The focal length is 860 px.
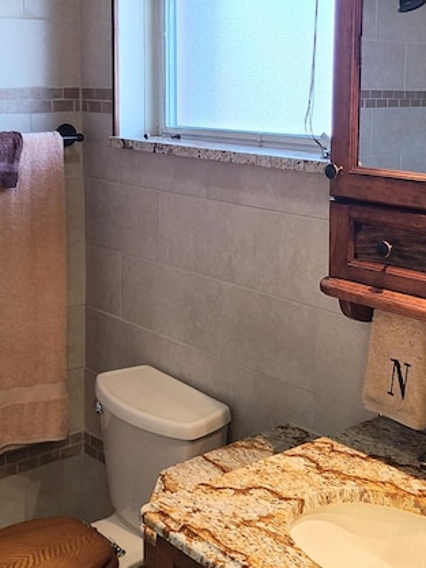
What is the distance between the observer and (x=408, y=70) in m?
1.33

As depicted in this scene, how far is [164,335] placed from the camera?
242 cm

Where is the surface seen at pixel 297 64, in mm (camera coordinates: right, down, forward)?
(208, -539, 2077)

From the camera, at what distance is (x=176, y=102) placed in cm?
248

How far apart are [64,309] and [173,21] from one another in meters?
0.91

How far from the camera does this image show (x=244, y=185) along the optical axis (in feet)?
6.79

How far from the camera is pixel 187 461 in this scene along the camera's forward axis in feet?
6.45

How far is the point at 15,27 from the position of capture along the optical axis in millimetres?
2412

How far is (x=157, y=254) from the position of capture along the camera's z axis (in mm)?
2394

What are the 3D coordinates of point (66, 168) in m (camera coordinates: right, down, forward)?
(-0.45, -0.35, 2.60)

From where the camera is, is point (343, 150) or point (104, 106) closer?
point (343, 150)

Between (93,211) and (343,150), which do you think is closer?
(343,150)

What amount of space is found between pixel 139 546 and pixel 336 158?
1.25m

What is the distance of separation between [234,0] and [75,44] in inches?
22.9

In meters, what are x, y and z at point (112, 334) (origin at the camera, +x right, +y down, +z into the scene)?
(-0.30, 0.15, 2.62)

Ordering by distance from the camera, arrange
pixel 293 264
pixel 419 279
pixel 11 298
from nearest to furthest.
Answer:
pixel 419 279
pixel 293 264
pixel 11 298

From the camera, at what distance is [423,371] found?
1521 millimetres

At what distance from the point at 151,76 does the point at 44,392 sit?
3.22ft

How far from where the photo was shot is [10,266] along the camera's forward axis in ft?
7.99

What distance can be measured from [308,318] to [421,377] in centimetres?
48

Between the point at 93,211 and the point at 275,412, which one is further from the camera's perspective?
the point at 93,211

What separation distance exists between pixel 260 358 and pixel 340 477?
605 mm

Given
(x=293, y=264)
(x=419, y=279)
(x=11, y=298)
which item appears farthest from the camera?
(x=11, y=298)
